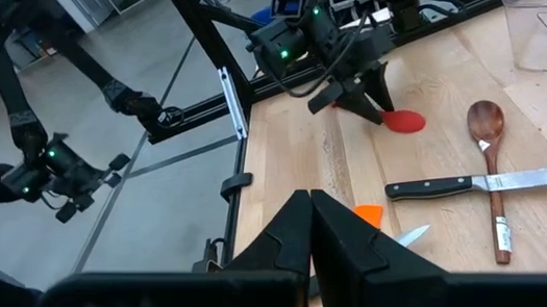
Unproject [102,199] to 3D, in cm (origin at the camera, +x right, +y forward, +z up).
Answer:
(-129.7, 256.7, -34.7)

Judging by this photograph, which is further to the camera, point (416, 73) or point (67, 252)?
point (67, 252)

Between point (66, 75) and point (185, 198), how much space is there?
4500 mm

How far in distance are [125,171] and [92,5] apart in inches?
169.61

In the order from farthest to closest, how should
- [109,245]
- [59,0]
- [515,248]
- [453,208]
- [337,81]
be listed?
[59,0], [109,245], [337,81], [453,208], [515,248]

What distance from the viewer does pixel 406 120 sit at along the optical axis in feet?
1.694

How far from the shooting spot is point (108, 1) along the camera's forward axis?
18.540ft

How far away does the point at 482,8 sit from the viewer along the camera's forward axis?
61.0 cm

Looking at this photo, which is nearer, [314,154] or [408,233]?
[408,233]

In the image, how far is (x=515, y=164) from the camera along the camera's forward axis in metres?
0.391

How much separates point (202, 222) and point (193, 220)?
76mm

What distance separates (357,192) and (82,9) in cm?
654.1

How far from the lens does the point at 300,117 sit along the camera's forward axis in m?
0.652

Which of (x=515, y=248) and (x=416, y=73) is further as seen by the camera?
(x=416, y=73)

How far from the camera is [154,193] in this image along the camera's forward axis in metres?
2.302

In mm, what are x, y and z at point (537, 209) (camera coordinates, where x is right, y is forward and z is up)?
(273, 348, -58)

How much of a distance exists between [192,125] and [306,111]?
1.028 feet

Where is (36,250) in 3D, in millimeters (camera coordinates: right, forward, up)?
(-1727, 2466, -707)

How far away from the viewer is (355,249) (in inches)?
2.64

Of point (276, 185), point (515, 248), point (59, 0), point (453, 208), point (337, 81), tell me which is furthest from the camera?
point (59, 0)

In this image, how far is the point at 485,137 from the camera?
42.3cm

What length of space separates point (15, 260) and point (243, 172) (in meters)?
2.762

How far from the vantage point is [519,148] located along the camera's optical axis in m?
0.402
